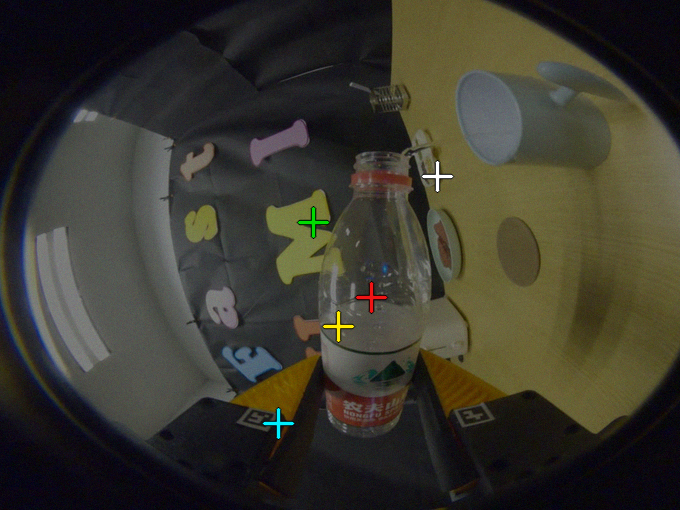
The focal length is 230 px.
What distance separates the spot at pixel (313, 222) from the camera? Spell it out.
eight hundred fifty millimetres
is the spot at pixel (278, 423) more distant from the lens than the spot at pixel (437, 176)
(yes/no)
no
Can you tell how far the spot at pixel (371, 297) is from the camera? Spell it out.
ninety-two millimetres
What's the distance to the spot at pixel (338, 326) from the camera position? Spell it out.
ninety-seven millimetres
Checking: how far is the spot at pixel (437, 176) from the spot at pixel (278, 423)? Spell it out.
five hundred thirty-four millimetres
